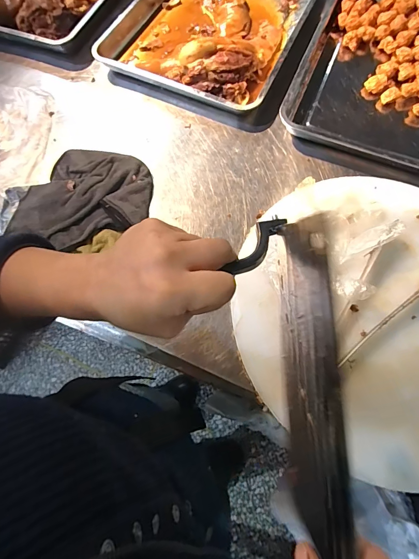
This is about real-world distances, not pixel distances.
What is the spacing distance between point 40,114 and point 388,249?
2.366 ft

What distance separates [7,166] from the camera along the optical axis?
1.880ft

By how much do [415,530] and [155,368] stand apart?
0.94m

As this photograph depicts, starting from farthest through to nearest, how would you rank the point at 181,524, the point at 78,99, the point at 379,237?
the point at 78,99 > the point at 379,237 > the point at 181,524

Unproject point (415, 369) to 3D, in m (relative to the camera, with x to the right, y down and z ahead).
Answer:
(0.280, 0.113, 0.471)

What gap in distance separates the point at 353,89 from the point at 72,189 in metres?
0.61

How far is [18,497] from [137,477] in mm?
103

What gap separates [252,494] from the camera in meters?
1.21

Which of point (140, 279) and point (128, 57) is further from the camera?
point (128, 57)

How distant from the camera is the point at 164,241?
20.4 cm

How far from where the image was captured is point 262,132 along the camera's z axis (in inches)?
23.75

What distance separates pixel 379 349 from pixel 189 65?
1.963ft

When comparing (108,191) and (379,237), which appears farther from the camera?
(108,191)

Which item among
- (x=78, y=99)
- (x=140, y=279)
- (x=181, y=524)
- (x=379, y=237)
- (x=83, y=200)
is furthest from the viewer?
(x=78, y=99)

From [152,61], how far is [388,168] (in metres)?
0.53

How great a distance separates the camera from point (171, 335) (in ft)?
0.76

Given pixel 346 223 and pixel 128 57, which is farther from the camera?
pixel 128 57

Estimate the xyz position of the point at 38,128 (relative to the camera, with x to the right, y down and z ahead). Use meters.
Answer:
(-0.356, -0.320, 0.625)

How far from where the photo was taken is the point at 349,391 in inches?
18.25

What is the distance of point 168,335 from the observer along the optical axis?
0.23 m

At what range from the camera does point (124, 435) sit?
0.33 metres

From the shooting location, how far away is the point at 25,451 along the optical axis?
0.735 feet

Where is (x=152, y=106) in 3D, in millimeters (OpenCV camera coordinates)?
(-123, -379, 639)
